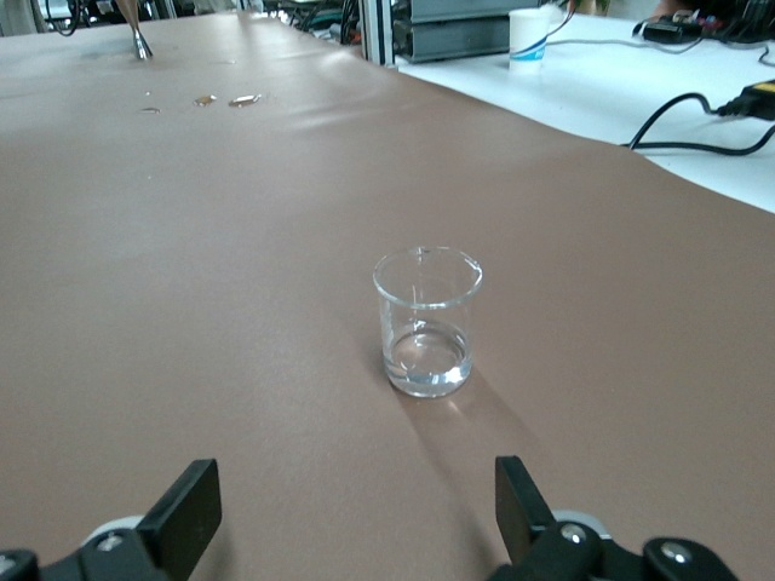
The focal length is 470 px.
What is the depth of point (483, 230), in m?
0.35
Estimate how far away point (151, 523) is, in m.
0.11
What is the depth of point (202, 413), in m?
0.23
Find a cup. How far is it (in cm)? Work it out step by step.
Position in the image: (426, 321)
Edge pixels: (428, 247), (428, 397)
Apparent span = 397 - 247 = 150 px
Physical span ≈ 7.5 cm
Distance from the camera = focal length × physical span / apparent span = 470 × 7.5 / 150 = 23.5 cm
